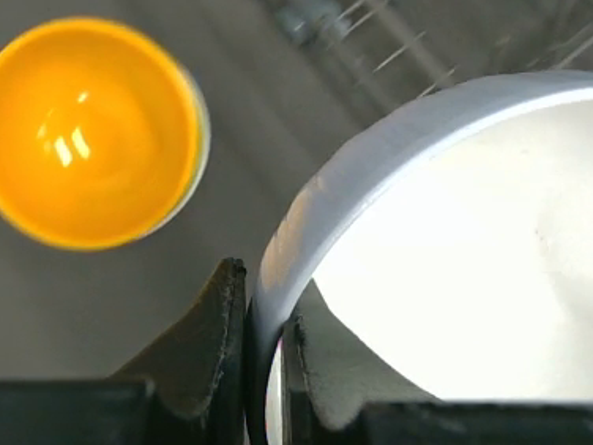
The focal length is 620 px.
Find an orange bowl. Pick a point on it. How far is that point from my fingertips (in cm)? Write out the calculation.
Where the fingertips would meet: at (264, 276), depth ~ 14.9 cm
Orange bowl: at (82, 133), depth ~ 32.7 cm
Forward = object depth - fingertip depth = 32.7 - 14.9 = 17.8 cm
Right of the fingertips ~ -9.5 cm
Down from the fingertips ~ -5.3 cm
Total distance = sqrt(forward**2 + right**2 + down**2) = sqrt(17.8**2 + (-9.5)**2 + (-5.3)**2) = 20.9 cm
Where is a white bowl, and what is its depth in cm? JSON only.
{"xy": [537, 245], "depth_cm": 16.2}
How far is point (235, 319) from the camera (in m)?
0.104
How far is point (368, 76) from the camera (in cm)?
39.8
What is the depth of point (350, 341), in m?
0.094
